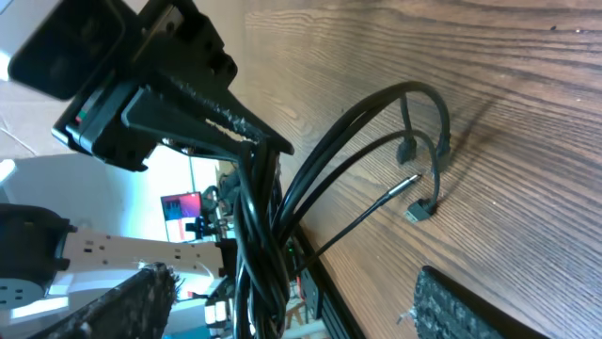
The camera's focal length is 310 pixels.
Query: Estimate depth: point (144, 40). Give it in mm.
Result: 153
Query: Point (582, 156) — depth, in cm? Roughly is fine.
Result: 14
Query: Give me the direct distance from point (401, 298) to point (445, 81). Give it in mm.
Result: 204
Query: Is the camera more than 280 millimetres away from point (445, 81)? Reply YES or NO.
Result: NO
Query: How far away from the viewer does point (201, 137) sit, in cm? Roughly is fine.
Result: 15
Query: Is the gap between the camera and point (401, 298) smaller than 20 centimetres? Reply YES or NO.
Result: NO
